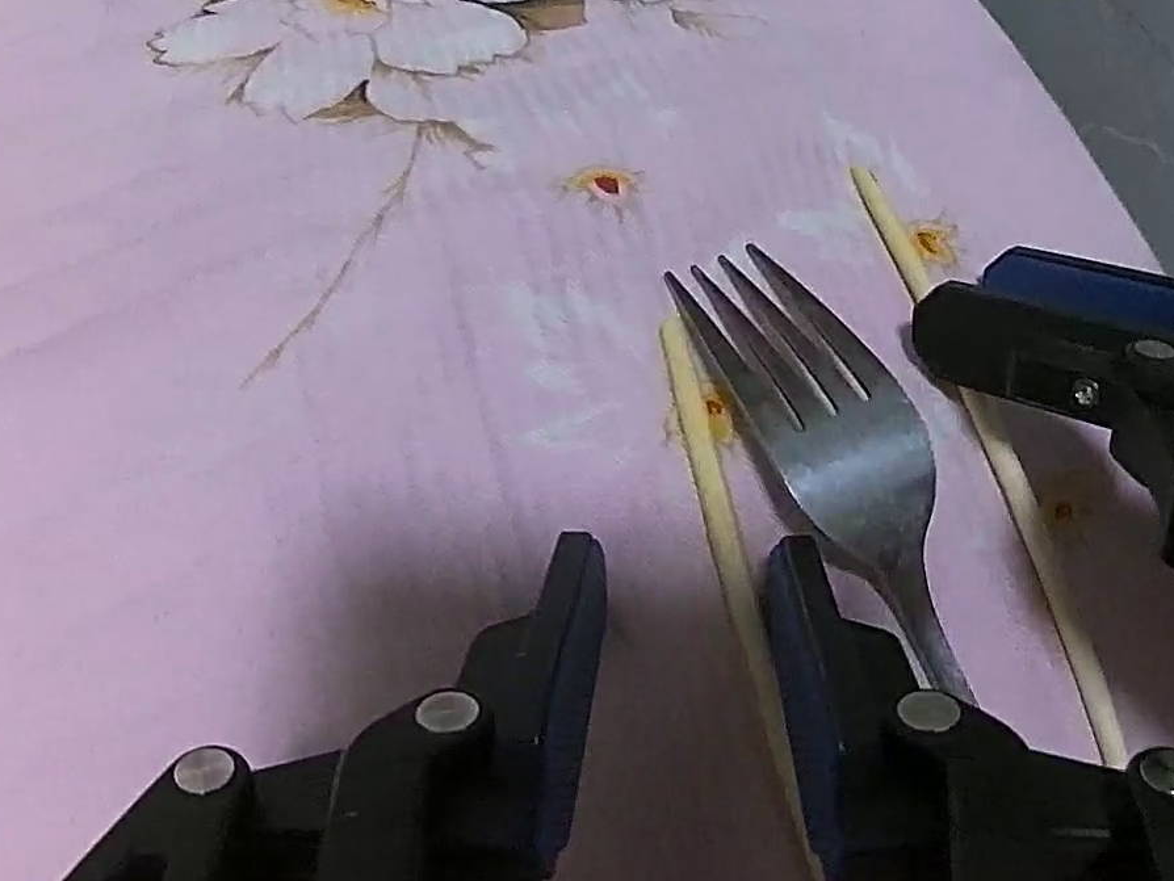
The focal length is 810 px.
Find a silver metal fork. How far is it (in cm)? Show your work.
Position in the image: (829, 428)
Endpoints: (776, 511), (928, 435)
Apparent size = sqrt((928 - 776)^2 + (511 - 435)^2) = 170 px
Actual size: about 2.8 cm
Distance from the camera = focal length * actual size / apparent size = 810 * 2.8 / 170 = 13.3 cm
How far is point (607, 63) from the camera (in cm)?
17.6
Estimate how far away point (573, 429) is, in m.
0.13
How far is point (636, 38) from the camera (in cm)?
18.3
